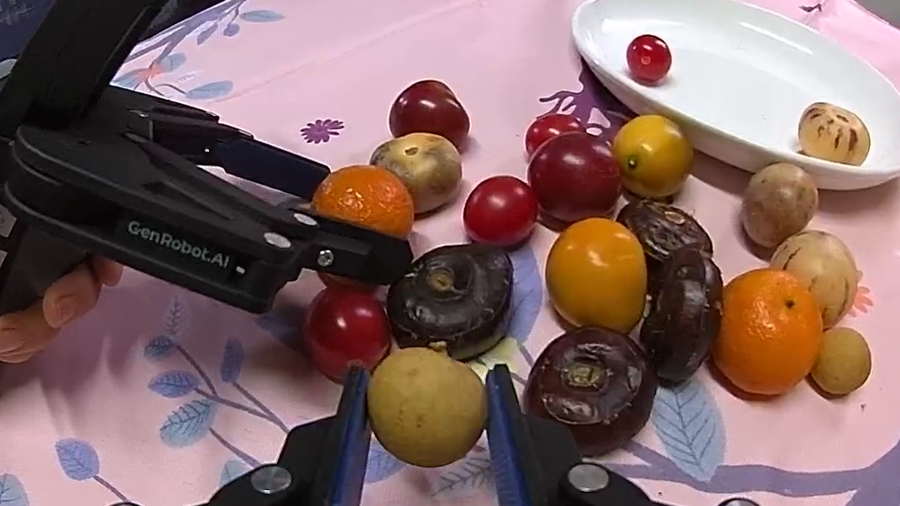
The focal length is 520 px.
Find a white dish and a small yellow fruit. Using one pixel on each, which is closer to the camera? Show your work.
White dish: at (758, 39), depth ≈ 33.4 cm
Small yellow fruit: at (426, 406), depth ≈ 10.4 cm
Comparison: 10.4 < 33.4
Closer to the camera: small yellow fruit
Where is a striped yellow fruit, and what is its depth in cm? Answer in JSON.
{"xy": [834, 133], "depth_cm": 20.5}
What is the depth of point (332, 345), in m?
0.165
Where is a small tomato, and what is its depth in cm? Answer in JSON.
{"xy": [649, 58], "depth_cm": 27.8}
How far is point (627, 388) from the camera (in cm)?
14.4
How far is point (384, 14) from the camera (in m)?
0.405
